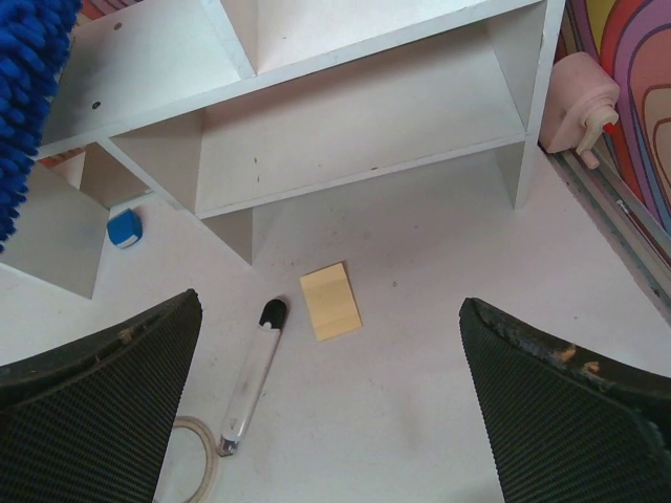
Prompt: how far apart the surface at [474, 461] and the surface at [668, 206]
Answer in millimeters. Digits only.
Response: 320

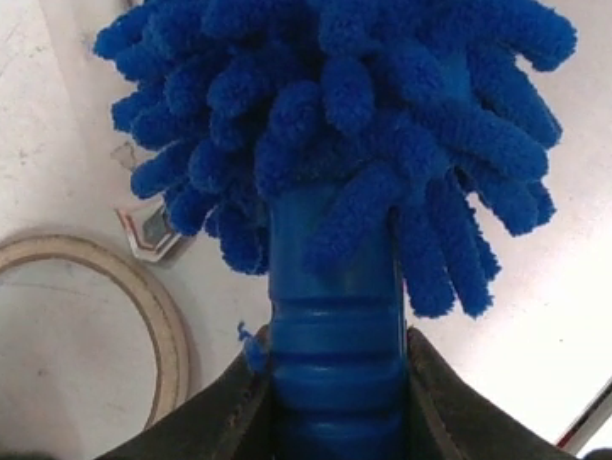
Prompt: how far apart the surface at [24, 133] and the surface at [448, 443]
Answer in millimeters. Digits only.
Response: 208

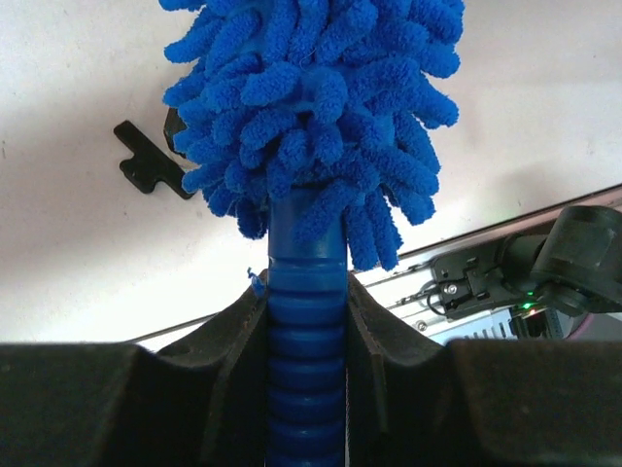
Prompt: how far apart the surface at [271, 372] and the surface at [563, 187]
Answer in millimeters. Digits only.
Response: 459

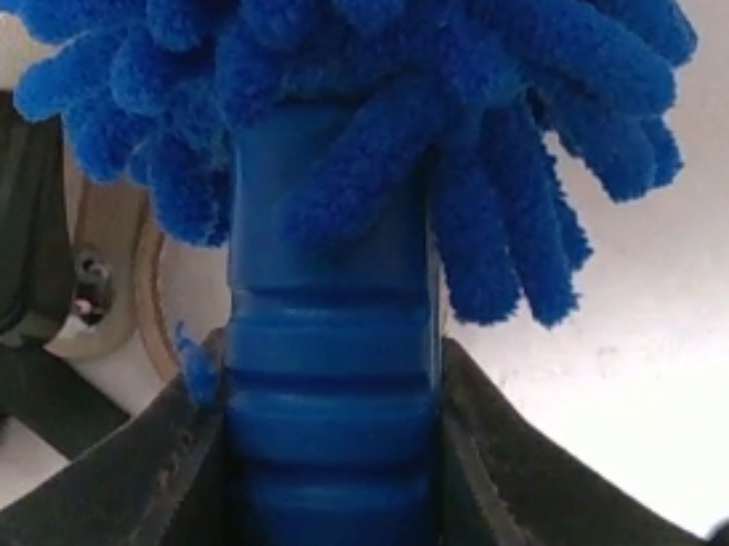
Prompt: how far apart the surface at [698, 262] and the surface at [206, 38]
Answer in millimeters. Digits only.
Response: 199

